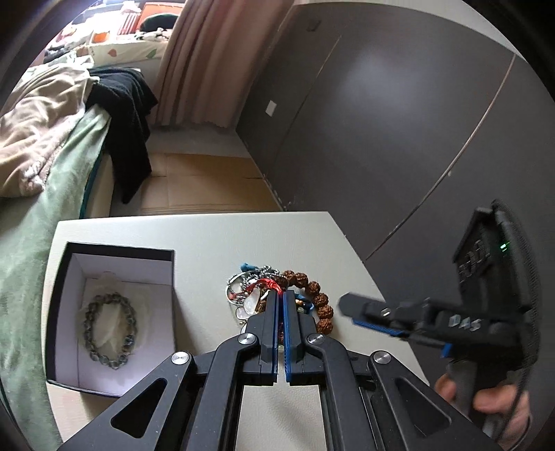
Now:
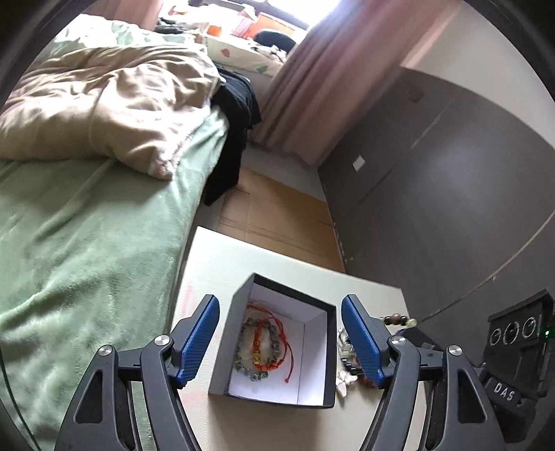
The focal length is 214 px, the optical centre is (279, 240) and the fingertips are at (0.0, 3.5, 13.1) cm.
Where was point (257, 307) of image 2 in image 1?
[105, 281]
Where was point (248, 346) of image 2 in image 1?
[101, 330]
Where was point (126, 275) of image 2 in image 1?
[9, 291]
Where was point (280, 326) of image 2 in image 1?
[138, 297]
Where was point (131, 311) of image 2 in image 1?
[16, 322]
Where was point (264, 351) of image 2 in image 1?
[118, 330]
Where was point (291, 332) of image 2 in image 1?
[155, 300]
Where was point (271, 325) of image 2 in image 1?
[121, 298]
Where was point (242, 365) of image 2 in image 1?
[96, 353]
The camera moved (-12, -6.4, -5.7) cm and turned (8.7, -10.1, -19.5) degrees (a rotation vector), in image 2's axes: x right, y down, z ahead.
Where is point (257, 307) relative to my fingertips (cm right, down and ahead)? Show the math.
Match in image 1: (105, 281)
Lens distortion: too large to triangulate
Depth by eye ≈ 23.1 cm
Right of the camera ≈ -2.4 cm
Down from the camera ≈ 7.5 cm
Offset = (right, down, depth) - fingertips = (-2.4, 7.5, 23.1) - (0.0, 3.5, 13.1) = (-2.4, 4.0, 10.0) cm
Between the fingers? no
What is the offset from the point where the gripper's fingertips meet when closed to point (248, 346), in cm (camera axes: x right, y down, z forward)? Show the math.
Match in image 1: (101, 330)
Lens distortion: too large to triangulate
Depth by eye ≈ 19.8 cm
Right of the camera ≈ -3.1 cm
Down from the camera ≈ 10.8 cm
Offset = (right, down, depth) - fingertips = (-3.1, 10.8, 19.8) - (0.0, 3.5, 13.1) = (-3.1, 7.3, 6.7) cm
Between the fingers? no
